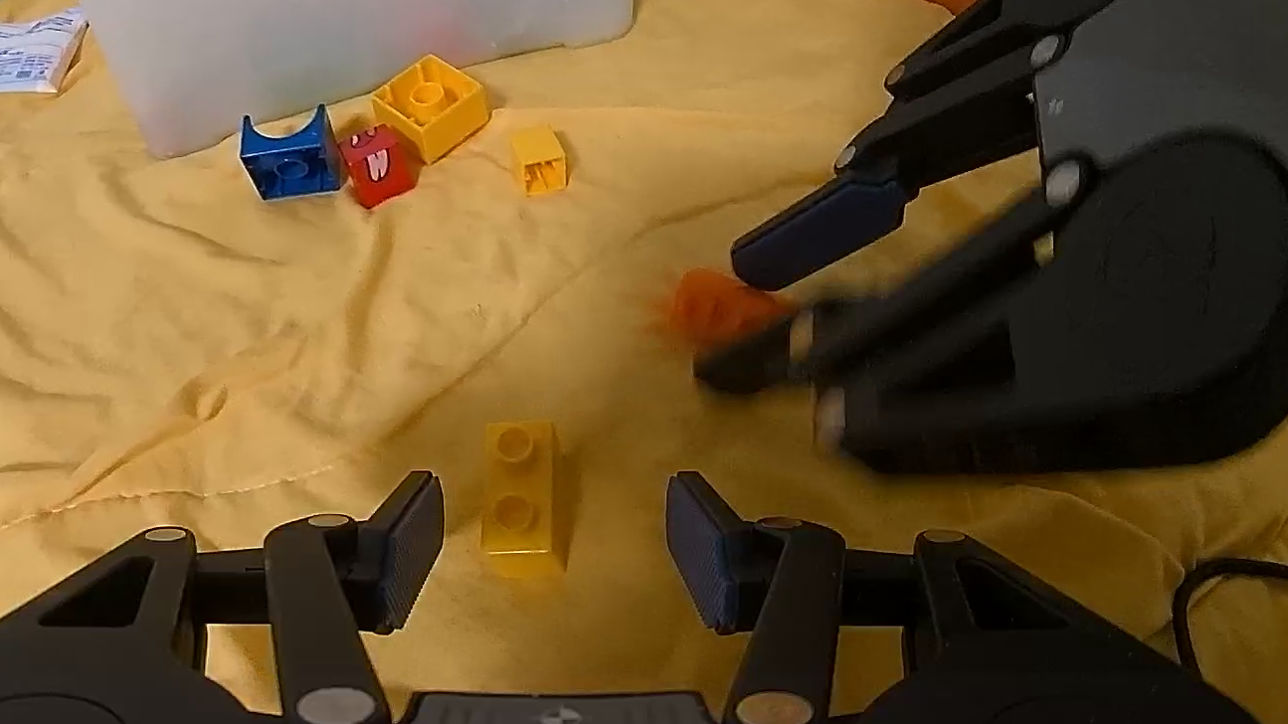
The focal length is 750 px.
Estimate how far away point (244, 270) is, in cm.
24.9
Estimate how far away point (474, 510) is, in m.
0.18
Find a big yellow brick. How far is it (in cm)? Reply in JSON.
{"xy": [431, 107], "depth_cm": 27.8}
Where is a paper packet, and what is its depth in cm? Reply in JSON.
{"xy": [8, 63], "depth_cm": 37.9}
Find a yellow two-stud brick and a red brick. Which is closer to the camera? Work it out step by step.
Yellow two-stud brick: pixel (520, 500), depth ≈ 16.9 cm
Red brick: pixel (378, 167), depth ≈ 26.5 cm
Comparison: 16.9 < 26.5
Closer: yellow two-stud brick
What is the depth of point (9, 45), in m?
0.39
